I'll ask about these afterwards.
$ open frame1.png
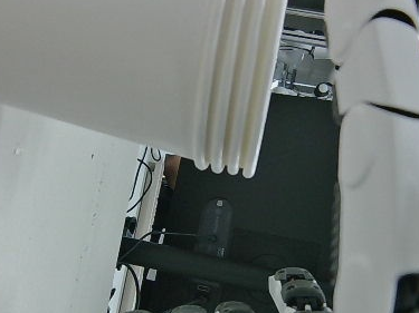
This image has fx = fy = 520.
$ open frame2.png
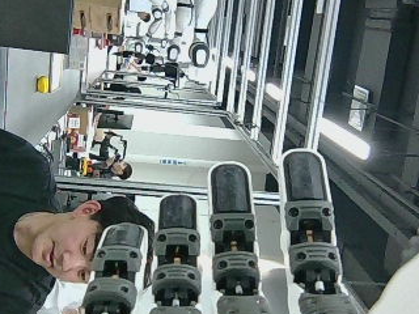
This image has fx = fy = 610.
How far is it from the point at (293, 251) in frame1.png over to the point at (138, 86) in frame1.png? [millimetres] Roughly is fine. 575 millimetres
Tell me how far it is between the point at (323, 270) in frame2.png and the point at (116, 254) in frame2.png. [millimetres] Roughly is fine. 90 millimetres
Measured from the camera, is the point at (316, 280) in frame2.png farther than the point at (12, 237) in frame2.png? no
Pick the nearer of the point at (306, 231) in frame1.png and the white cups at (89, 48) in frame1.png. the white cups at (89, 48) in frame1.png
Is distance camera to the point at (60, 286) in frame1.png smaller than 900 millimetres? yes
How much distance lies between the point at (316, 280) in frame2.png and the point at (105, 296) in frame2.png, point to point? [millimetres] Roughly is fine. 87 millimetres
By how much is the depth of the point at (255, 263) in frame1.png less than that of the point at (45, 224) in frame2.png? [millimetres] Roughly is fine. 424 millimetres
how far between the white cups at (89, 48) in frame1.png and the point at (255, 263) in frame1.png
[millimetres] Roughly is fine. 574 millimetres
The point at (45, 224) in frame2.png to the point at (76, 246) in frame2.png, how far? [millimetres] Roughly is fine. 107 millimetres
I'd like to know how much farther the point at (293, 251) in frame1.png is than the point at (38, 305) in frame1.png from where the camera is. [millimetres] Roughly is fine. 359 millimetres
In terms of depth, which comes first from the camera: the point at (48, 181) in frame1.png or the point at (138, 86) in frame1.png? the point at (138, 86) in frame1.png
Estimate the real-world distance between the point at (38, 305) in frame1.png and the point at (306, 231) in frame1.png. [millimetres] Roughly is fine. 440 millimetres
